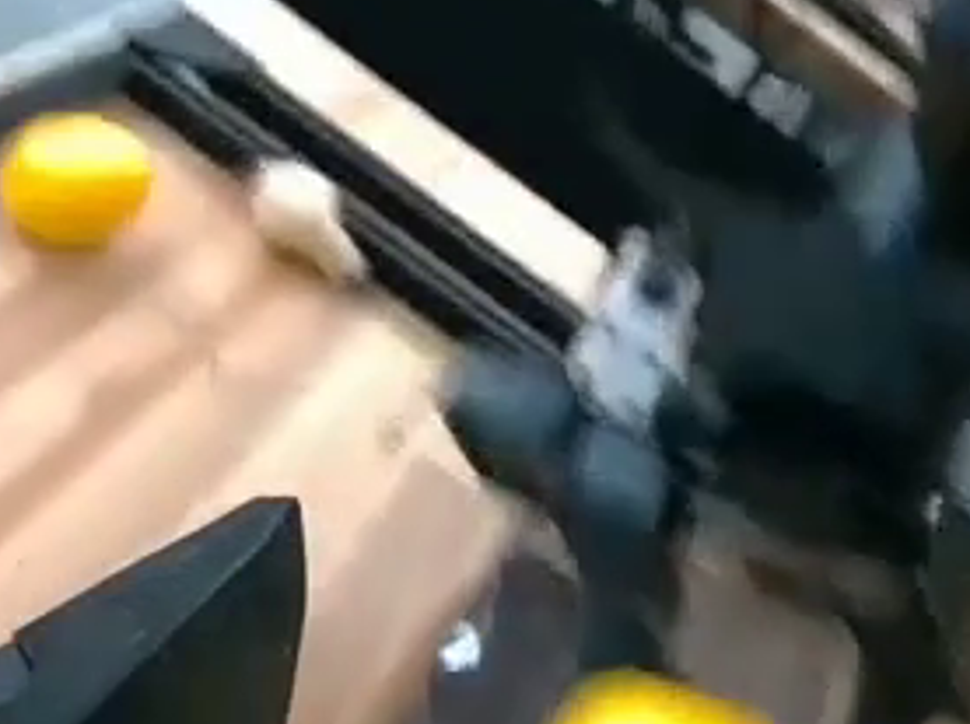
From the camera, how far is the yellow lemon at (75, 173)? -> About 48.2 cm.
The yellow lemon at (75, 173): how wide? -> About 6.1 cm.
